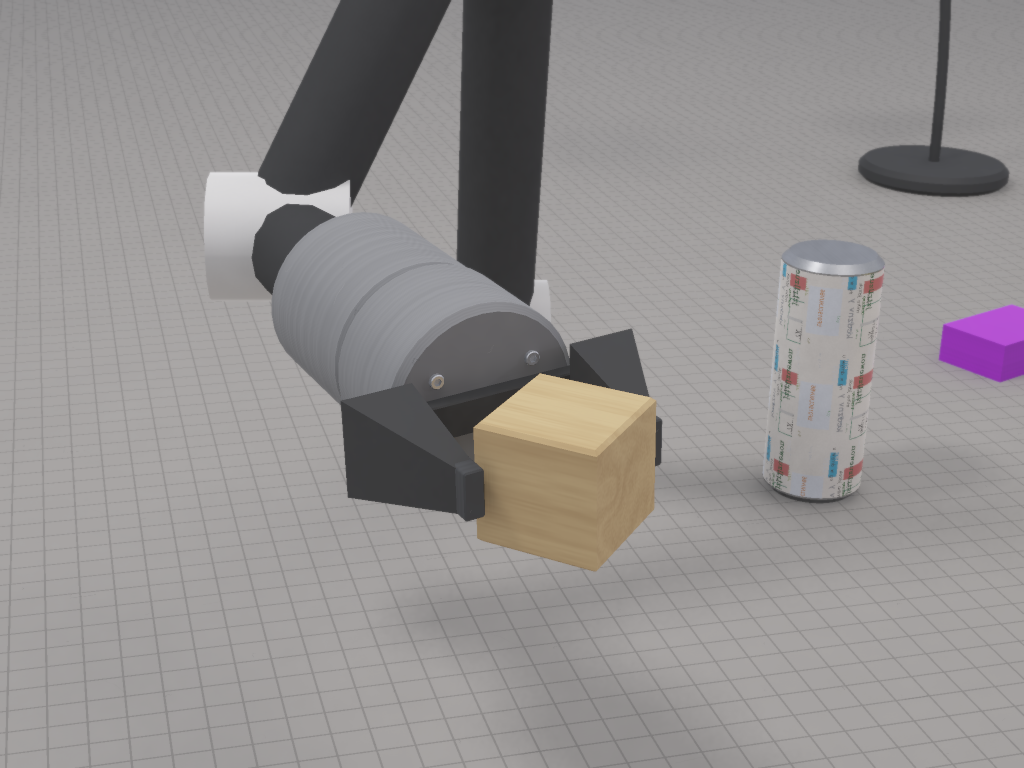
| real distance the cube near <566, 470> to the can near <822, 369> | 0.415 metres |
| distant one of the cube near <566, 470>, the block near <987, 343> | The block |
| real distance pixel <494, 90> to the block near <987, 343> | 0.457 metres |
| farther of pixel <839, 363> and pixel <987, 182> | Pixel <987, 182> |
